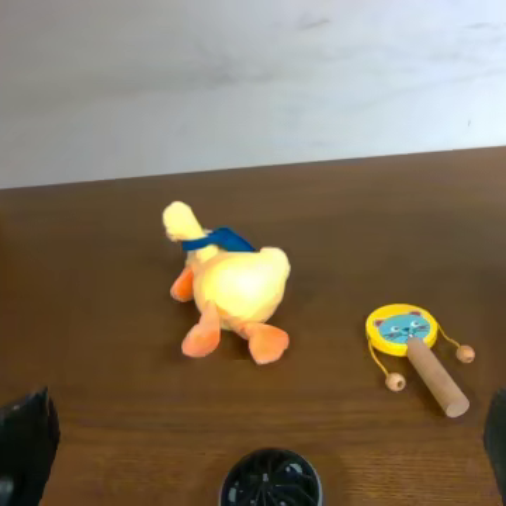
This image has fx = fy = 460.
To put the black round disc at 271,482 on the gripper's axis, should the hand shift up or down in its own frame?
down

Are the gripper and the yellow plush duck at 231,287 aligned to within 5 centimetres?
No

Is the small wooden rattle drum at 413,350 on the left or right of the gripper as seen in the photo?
right

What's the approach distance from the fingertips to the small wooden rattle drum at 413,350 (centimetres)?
17.6

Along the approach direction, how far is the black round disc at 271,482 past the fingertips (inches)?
3.4

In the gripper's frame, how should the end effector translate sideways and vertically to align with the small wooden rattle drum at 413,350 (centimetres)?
right 9.4, then down 12.1

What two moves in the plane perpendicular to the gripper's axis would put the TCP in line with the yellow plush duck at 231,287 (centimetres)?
left 3.2, then down 9.6

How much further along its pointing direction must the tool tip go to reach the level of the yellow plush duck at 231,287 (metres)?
0.218

